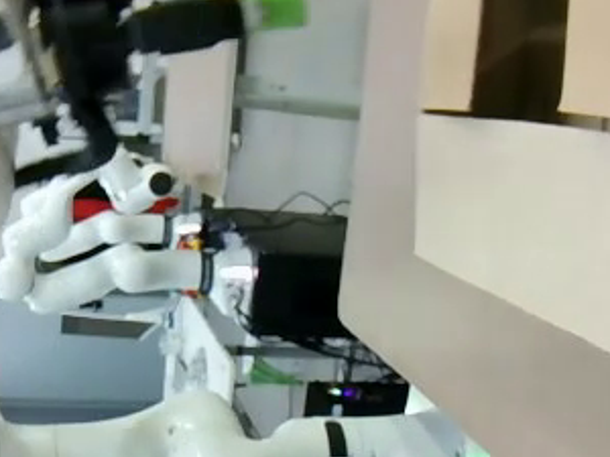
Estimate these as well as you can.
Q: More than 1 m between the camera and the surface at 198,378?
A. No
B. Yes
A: B.
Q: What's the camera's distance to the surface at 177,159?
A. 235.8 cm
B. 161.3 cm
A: A.
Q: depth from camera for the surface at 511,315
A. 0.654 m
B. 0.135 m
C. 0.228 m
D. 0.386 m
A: A.
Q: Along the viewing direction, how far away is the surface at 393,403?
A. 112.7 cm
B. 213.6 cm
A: B.
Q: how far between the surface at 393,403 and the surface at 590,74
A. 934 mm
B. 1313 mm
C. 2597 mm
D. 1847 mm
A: D.
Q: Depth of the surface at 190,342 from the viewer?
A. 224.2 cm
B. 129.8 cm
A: A.
